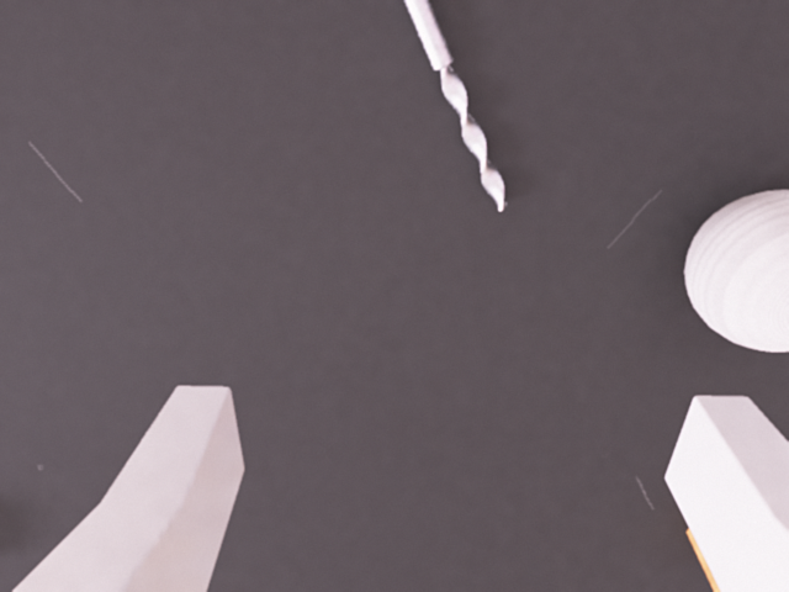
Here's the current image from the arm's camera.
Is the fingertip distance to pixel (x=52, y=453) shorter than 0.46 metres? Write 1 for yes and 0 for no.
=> 1
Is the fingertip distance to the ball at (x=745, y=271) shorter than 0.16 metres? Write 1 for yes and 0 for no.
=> 1
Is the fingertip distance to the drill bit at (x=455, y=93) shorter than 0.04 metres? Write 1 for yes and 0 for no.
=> 0
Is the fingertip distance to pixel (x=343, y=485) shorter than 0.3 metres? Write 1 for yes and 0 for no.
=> 1
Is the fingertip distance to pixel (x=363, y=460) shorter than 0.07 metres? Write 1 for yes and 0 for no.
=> 0
